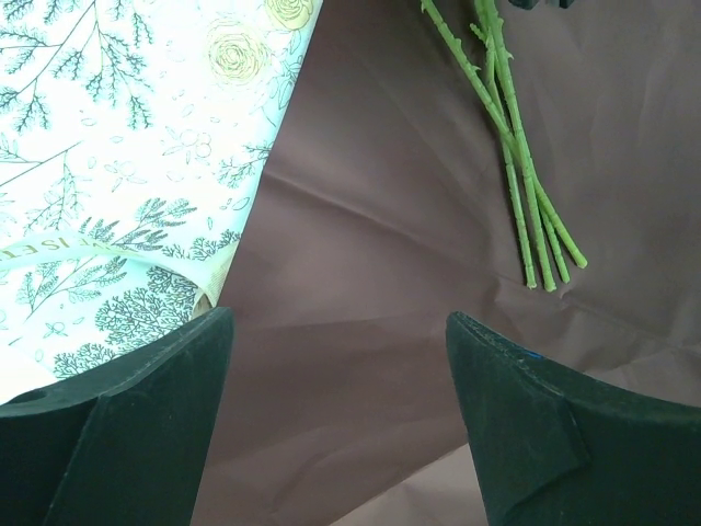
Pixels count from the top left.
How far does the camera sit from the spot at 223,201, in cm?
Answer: 24.7 cm.
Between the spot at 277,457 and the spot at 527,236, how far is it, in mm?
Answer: 223 mm.
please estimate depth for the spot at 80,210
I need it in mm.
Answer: 230 mm.
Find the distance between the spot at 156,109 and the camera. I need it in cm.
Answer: 22.9 cm.
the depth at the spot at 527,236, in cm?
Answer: 29.4 cm.
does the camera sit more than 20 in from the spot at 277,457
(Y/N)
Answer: N.
